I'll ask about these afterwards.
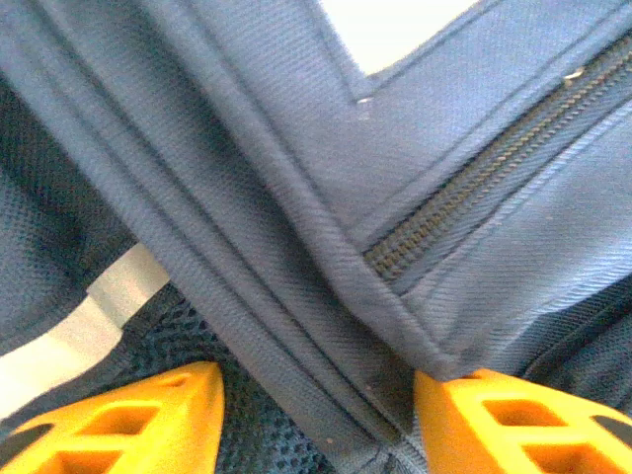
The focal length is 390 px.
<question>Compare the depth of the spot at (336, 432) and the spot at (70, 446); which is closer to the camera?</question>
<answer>The spot at (70, 446)</answer>
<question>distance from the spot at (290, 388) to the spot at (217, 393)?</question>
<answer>19 millimetres</answer>
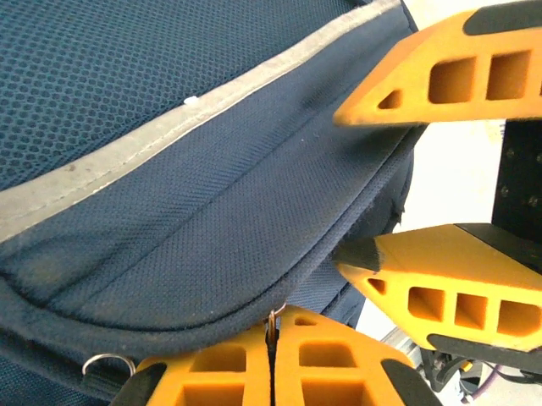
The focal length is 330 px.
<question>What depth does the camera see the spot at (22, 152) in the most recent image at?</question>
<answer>76 millimetres</answer>
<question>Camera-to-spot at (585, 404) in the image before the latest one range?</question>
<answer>66 millimetres</answer>
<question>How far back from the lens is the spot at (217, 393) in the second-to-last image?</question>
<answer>89 millimetres</answer>
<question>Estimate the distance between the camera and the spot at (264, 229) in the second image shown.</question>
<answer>83 millimetres</answer>
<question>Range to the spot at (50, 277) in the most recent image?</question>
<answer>69 millimetres</answer>
